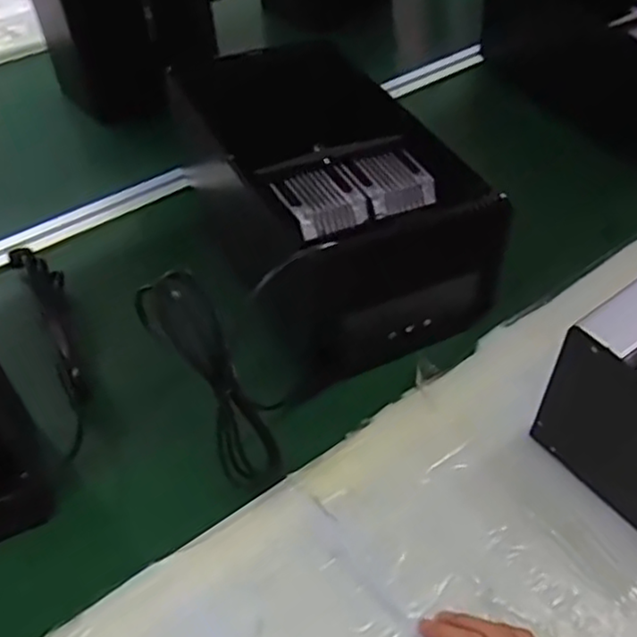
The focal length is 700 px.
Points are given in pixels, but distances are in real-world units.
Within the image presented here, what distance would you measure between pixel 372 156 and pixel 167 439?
320mm

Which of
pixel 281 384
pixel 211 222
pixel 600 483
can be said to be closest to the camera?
pixel 600 483

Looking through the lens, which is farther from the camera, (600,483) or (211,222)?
(211,222)

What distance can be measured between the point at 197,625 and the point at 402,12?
1.700 metres

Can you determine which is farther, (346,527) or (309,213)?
(309,213)

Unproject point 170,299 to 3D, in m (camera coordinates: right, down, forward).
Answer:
(-0.107, -0.013, 0.523)

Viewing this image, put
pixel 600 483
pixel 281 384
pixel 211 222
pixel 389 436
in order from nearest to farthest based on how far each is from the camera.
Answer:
pixel 600 483, pixel 389 436, pixel 281 384, pixel 211 222

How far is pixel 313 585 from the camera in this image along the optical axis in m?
0.492

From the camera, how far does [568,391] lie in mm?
496

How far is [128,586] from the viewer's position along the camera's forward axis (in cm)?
49.7

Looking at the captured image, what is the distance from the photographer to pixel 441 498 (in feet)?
1.731

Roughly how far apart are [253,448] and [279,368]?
9.7 cm

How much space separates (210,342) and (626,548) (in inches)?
13.65

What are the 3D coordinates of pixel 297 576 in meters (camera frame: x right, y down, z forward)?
(-0.015, 0.187, 0.496)

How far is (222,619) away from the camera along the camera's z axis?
47.5 centimetres

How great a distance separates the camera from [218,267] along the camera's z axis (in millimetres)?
683

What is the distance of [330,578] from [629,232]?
0.476m

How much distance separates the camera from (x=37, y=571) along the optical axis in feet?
1.843

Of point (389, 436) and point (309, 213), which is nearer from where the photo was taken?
point (389, 436)

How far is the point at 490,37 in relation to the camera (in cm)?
101.3

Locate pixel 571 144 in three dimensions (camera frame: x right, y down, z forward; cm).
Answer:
(28.4, -19.4, 78.7)

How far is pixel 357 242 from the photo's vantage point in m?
0.574

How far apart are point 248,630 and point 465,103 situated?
71.8 centimetres
